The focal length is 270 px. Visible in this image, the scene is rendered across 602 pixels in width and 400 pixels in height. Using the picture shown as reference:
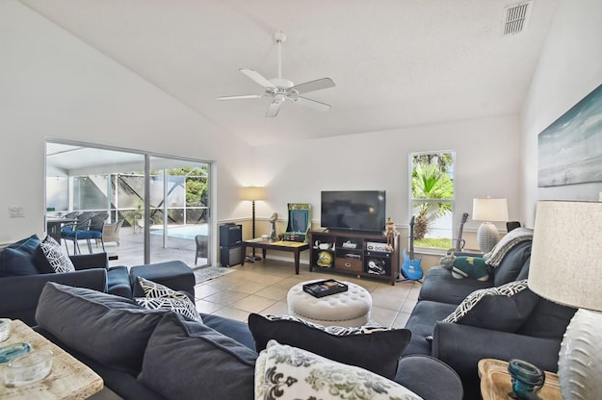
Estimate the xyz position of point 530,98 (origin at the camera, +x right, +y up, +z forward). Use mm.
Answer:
(2628, 1165, 3124)

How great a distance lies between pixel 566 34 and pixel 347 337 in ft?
9.12

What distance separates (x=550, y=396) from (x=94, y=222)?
4.62m

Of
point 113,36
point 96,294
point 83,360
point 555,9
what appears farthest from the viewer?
point 113,36

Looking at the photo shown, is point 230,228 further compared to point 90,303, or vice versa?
point 230,228

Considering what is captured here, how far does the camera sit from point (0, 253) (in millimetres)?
2179

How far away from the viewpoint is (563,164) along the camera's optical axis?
2076mm

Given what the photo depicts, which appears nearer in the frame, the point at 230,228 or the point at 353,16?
the point at 353,16

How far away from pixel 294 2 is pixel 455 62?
1.82 m

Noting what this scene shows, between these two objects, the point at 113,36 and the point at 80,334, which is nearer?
the point at 80,334

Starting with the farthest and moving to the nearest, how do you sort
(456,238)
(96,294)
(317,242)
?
(317,242) > (456,238) > (96,294)

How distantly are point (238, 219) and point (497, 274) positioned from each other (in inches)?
175

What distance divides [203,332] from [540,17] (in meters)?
3.44

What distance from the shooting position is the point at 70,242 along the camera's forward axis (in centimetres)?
349

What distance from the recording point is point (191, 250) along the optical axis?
4979mm

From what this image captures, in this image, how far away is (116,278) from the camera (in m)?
2.78

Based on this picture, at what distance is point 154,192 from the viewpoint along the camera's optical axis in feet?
14.2

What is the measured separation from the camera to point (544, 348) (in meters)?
1.25

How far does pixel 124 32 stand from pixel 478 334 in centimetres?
428

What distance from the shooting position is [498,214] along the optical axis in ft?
10.7

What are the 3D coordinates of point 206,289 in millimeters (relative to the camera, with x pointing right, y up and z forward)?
(-1345, -1284, 3924)

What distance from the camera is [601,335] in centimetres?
85

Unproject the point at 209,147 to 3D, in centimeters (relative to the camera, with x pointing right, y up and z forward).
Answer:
(-166, 96, 499)
